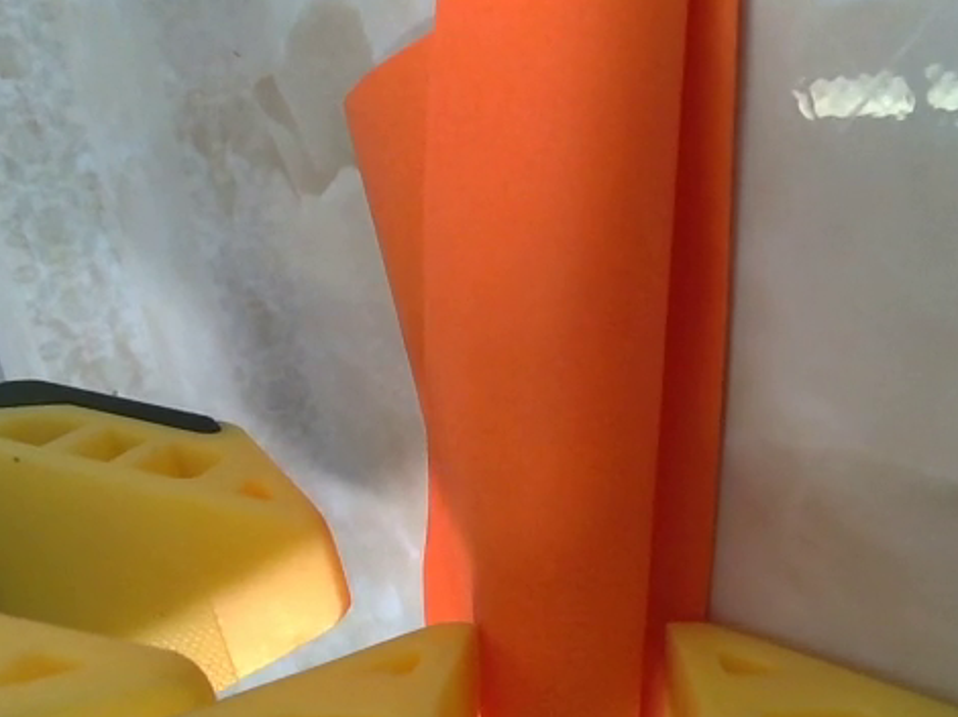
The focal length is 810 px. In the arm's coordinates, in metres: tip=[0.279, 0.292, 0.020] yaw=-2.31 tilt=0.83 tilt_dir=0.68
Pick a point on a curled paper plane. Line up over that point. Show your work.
Curled paper plane: at (567, 369)
Going straight down, the gripper lands at: (572, 659)
Gap right in the image ≈ 0.004 m
Gap up in the image ≈ 0.039 m
Image right, in the arm's axes = (cos(yaw), sin(yaw)) = (cos(-2.31), sin(-2.31)) = (-0.674, -0.739)
Image up, in the arm's axes = (-sin(yaw), cos(yaw)) = (0.739, -0.674)
Move = gap right × image right + gap up × image up = 0.004 × (-0.674, -0.739) + 0.039 × (0.739, -0.674) = (0.026, -0.029) m
Target = tip + move = (0.279, 0.292) + (0.026, -0.029) = (0.305, 0.263) m
Length of the move = √(0.026² + (-0.029)²) = 0.039 m
Lined up to begin with (within 0.02 m)? 0.039 ≥ 0.02, so no
